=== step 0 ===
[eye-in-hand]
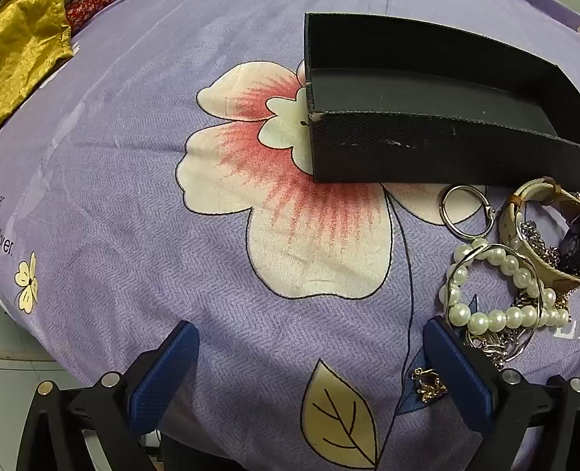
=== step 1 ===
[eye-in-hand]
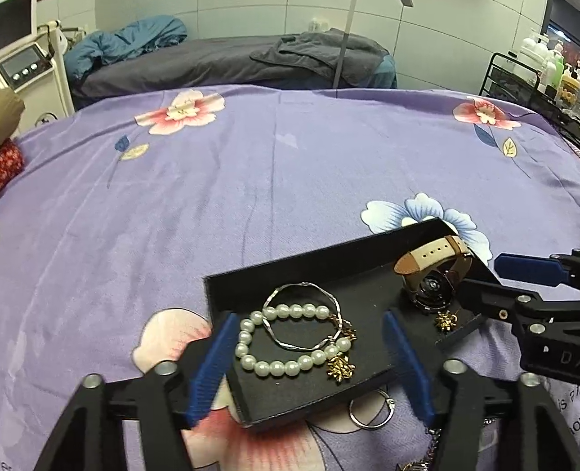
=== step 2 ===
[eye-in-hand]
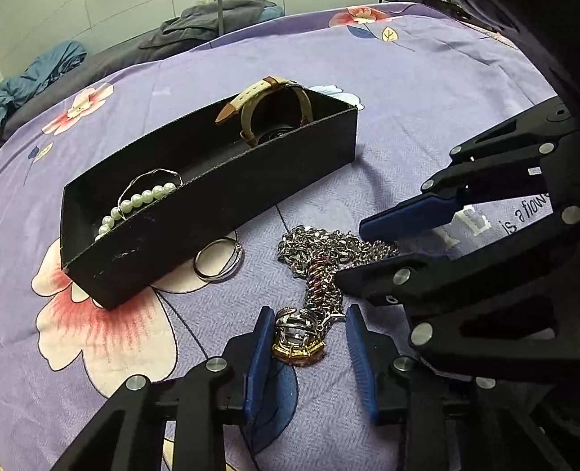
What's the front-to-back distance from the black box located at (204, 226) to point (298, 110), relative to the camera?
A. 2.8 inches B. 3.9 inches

A

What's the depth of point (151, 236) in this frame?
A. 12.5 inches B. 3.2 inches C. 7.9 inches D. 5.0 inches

D

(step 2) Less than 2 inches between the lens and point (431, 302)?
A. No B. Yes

A

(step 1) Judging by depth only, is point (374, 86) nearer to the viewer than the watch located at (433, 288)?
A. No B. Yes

A

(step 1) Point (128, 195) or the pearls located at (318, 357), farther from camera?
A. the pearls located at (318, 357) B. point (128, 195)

B

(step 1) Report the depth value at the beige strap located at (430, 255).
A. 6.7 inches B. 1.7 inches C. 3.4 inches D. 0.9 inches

A

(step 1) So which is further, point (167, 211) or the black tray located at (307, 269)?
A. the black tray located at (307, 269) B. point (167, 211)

B

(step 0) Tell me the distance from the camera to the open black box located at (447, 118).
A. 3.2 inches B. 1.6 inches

A

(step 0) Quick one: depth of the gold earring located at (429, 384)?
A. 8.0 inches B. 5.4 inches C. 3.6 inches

C

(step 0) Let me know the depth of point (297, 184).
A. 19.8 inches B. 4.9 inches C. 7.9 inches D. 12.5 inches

B

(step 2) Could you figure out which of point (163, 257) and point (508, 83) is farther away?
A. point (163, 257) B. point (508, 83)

B

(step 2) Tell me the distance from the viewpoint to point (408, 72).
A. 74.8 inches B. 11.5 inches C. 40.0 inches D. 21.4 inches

B

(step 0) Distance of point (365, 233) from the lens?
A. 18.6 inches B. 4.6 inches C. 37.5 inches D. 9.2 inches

B

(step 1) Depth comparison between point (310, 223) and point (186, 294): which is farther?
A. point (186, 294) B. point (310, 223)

B

